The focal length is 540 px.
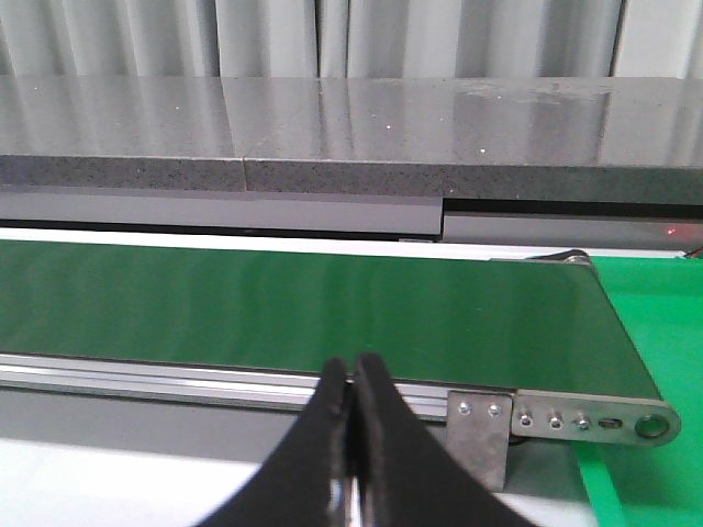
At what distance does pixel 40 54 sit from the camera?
127.5 centimetres

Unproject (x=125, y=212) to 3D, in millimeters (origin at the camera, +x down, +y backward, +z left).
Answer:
(-47, -662, 270)

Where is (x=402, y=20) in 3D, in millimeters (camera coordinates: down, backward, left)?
(-489, -1154, -116)

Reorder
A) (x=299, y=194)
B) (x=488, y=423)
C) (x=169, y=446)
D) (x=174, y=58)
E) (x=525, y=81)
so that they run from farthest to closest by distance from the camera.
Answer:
1. (x=174, y=58)
2. (x=525, y=81)
3. (x=299, y=194)
4. (x=169, y=446)
5. (x=488, y=423)

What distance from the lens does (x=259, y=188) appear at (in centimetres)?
61.0

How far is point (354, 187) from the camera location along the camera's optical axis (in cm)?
59.3

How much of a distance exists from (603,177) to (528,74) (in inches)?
25.75

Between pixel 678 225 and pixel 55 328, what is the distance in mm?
589

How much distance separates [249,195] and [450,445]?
405 mm

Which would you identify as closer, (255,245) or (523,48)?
(255,245)

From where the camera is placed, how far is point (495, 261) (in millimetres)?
416

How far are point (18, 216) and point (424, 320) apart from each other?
1.910 ft

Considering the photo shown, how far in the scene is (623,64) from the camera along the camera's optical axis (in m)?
1.092

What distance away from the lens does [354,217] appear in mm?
623

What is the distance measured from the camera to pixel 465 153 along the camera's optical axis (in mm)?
601

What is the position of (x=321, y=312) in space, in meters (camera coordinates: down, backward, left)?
(0.041, -0.357, 0.018)

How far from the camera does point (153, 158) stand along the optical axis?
2.007 ft

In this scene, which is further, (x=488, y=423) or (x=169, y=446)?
(x=169, y=446)

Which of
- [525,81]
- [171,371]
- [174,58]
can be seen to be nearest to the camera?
[171,371]

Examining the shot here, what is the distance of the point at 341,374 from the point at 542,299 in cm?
29.5

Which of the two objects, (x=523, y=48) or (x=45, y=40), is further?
(x=45, y=40)

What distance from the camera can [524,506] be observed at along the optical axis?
0.995 ft

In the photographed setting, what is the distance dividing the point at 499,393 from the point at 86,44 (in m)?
1.284
